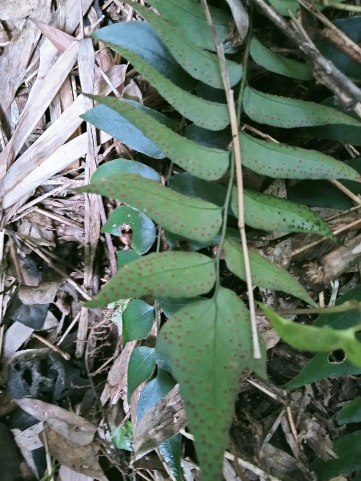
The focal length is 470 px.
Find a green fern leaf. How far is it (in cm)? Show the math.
Location: (162, 205)
Endpoints: (91, 180), (219, 227)
Apparent size = sqrt((219 - 91)^2 + (227 - 180)^2) = 136 px
Actual size: about 9.3 cm
Distance = focal length * actual size / apparent size = 470 * 9.3 / 136 = 32.1 cm
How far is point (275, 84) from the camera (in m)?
0.413
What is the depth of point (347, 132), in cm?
37.6
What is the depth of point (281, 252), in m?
0.422
